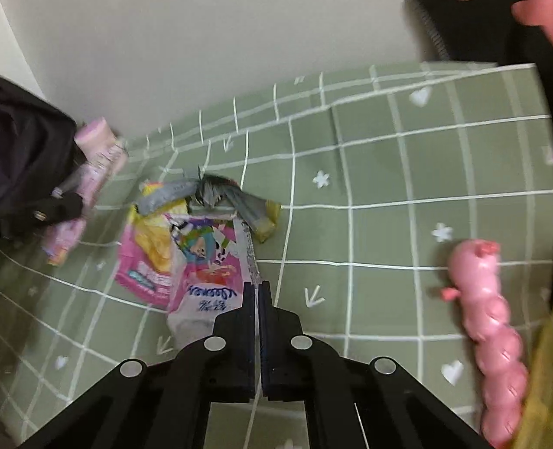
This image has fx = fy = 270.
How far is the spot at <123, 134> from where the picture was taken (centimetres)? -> About 32.6 cm.
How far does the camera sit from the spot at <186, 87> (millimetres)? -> Depth: 264 mm.
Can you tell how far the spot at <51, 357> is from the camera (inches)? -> I'd say 6.0 in.
